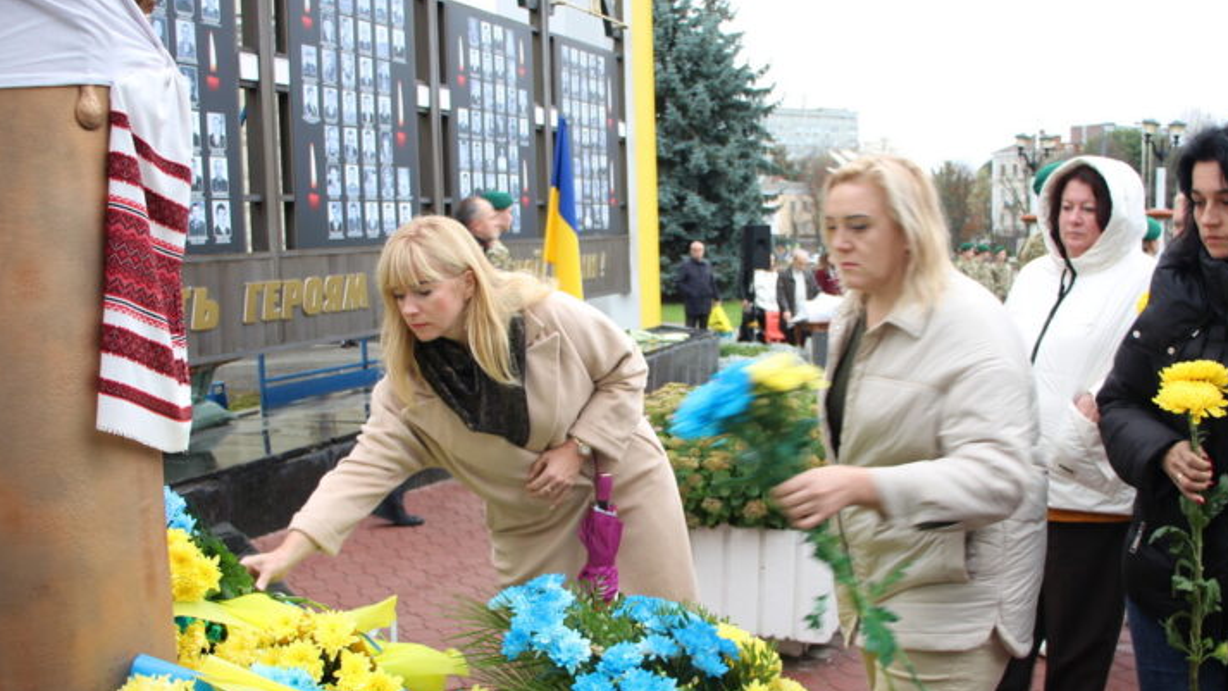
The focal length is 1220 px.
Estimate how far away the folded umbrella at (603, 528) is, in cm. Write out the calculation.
Edges: (605, 472), (596, 593)
Real size ≈ 33.0 cm
Size in pixels = √((605 − 596)² + (593 − 472)²) = 121 px
Depth = focal length × real size ÷ size in pixels = 1220 × 33.0 ÷ 121 = 332.7 cm
